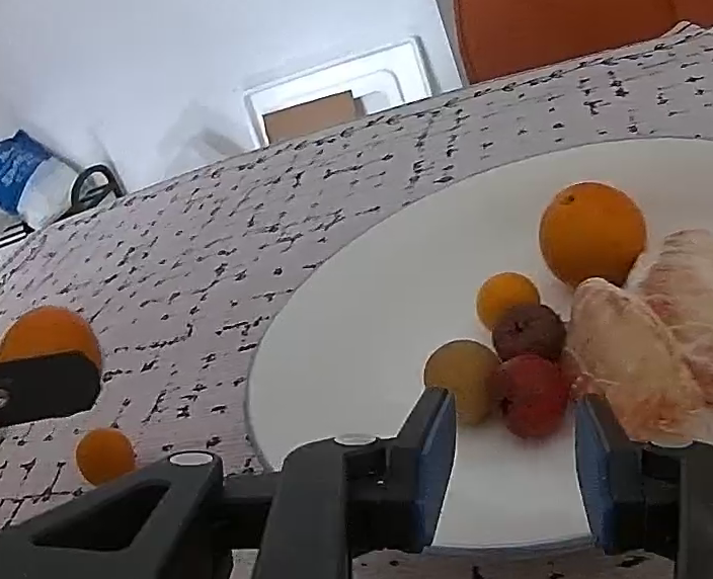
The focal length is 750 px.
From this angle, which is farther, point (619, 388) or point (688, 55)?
point (688, 55)

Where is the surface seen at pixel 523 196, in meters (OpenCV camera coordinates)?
(0.069, -0.039, 0.309)

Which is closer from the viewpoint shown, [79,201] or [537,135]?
[537,135]

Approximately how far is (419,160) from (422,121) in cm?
8.6

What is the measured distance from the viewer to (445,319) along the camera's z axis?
290mm

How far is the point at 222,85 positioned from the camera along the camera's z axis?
187.5cm

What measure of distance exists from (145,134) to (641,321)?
1951 mm

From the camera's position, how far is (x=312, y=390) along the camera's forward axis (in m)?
0.255

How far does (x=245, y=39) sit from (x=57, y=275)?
4.549 feet

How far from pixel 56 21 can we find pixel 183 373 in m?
1.839

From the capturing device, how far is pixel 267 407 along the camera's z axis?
0.778ft

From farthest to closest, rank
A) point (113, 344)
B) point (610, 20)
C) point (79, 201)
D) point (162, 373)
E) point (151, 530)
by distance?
point (79, 201)
point (610, 20)
point (113, 344)
point (162, 373)
point (151, 530)

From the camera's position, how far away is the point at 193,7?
1777 millimetres

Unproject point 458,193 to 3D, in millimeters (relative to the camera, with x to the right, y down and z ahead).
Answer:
(43, -41, 320)

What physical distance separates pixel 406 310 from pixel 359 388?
0.145 feet

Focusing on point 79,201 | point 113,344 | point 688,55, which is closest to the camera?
point 113,344

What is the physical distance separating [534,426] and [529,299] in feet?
0.177

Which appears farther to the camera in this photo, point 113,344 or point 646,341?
point 113,344

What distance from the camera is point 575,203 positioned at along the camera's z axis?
26.5cm

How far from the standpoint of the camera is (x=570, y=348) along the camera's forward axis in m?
0.227

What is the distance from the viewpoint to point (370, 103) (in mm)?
1801

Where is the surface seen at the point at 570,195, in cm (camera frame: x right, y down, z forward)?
(7.8, -3.4, 26.7)

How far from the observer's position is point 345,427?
24.6cm
